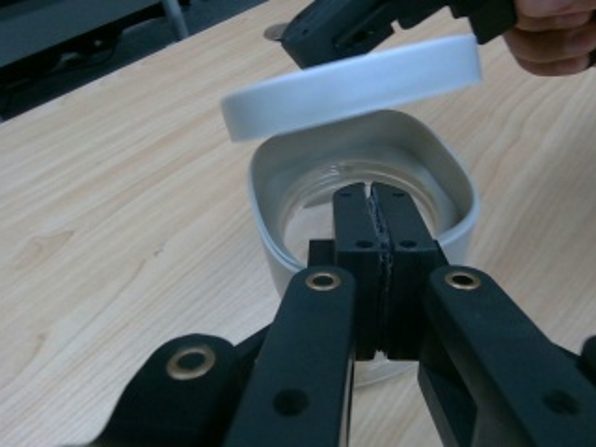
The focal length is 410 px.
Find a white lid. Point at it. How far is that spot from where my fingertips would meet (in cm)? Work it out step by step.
Where the fingertips would meet: pixel (375, 230), depth ≈ 11.2 cm
White lid: pixel (338, 97), depth ≈ 13.6 cm
Forward = object depth - fingertip depth = 13.6 - 11.2 = 2.4 cm
Right of the fingertips ≈ -1.0 cm
Down from the fingertips ≈ -4.5 cm
Distance = sqrt(forward^2 + right^2 + down^2) = sqrt(2.4^2 + (-1.0)^2 + (-4.5)^2) = 5.2 cm
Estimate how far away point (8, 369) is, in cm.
21.2
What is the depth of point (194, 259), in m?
0.253
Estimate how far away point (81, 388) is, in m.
0.203
